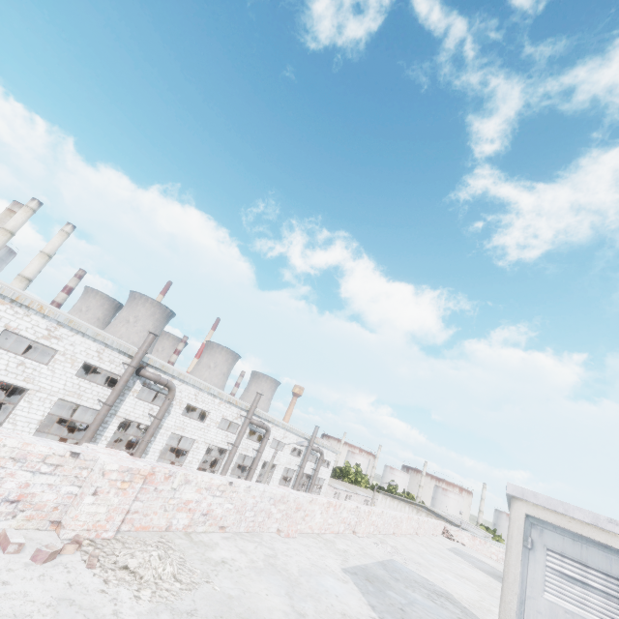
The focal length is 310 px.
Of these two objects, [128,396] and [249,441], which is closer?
[128,396]

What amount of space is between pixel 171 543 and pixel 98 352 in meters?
20.8

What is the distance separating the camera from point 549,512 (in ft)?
11.0

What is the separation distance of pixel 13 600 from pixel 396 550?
1023 cm

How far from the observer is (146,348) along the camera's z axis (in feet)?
73.2

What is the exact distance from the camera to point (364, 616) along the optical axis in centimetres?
458

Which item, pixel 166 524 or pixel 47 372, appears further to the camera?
pixel 47 372

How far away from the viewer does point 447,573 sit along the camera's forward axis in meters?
10.1

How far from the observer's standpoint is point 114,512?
3.75 m

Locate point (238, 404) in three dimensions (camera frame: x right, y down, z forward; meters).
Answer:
(-7.17, 9.61, 31.22)

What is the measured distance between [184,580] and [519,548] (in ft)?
12.2

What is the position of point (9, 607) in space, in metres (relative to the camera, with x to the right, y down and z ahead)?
(-2.22, 2.21, 2.29)

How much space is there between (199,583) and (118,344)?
71.6ft

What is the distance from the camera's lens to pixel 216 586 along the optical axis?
3.71 m

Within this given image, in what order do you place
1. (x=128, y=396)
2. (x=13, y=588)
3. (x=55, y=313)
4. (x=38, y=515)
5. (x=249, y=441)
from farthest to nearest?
(x=249, y=441) → (x=128, y=396) → (x=55, y=313) → (x=38, y=515) → (x=13, y=588)

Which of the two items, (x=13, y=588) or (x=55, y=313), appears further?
(x=55, y=313)

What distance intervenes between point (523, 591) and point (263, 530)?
187 inches

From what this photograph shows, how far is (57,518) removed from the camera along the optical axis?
11.3 ft

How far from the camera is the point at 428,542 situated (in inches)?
617

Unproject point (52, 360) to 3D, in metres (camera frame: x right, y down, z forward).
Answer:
(-15.78, 3.12, 19.02)

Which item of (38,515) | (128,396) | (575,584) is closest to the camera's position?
(575,584)

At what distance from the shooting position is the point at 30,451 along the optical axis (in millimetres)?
3213

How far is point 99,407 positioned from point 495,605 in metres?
23.4
